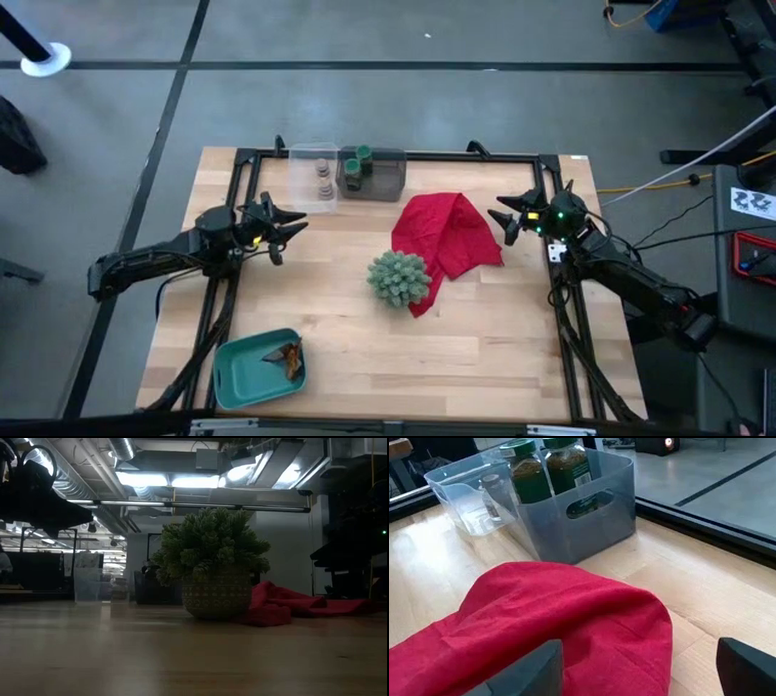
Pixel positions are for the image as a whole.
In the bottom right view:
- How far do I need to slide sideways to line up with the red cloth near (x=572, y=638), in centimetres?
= left 3.6
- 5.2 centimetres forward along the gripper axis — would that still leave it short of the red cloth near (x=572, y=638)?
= yes
